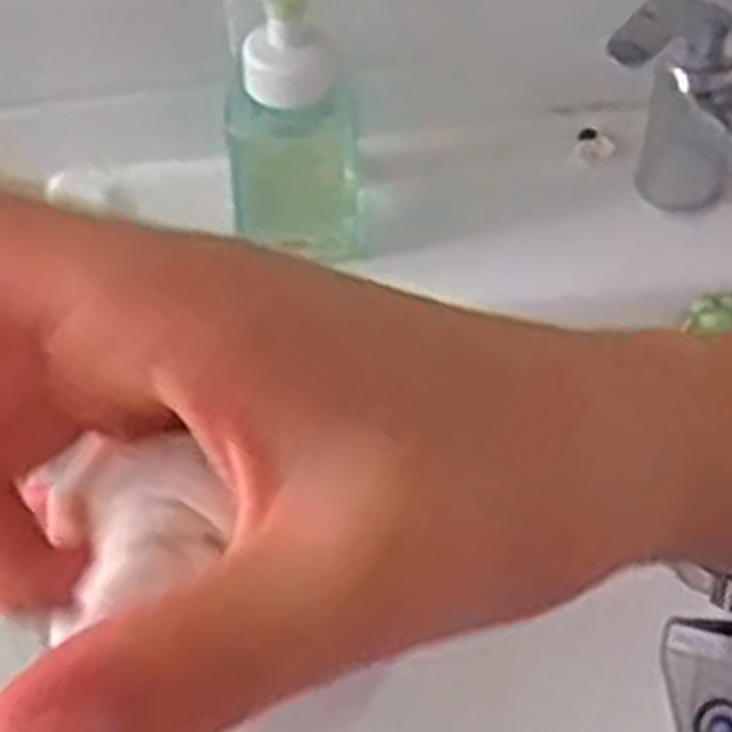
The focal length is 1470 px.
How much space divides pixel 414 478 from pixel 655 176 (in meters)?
0.677

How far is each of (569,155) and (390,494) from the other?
70.8cm

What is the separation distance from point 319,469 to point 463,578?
25 millimetres

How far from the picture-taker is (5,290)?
195 millimetres

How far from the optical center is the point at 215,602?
0.580 feet

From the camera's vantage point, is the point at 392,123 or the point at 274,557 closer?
the point at 274,557

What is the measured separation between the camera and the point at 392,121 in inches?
33.74

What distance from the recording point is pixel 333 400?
19.3cm

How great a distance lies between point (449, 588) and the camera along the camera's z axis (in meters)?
0.197

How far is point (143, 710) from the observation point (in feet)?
0.549

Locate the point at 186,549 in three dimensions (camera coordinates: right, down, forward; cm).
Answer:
(-2.5, 2.5, 20.3)

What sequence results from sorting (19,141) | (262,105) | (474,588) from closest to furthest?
(474,588) → (262,105) → (19,141)

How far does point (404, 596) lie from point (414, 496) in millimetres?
13

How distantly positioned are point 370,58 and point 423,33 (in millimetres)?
34

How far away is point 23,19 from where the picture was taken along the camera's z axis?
79.1 centimetres

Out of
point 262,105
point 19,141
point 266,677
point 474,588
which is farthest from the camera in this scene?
point 19,141

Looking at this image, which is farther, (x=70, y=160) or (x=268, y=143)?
(x=70, y=160)

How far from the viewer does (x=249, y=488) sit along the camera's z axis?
19.3 centimetres

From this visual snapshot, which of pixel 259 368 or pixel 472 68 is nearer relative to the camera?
pixel 259 368

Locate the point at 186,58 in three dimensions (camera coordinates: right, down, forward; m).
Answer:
(-0.100, -0.172, 0.810)

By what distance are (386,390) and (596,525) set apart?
39mm

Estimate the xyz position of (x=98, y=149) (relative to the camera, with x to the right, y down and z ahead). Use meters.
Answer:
(-0.156, -0.126, 0.846)

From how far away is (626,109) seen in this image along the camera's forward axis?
880 mm
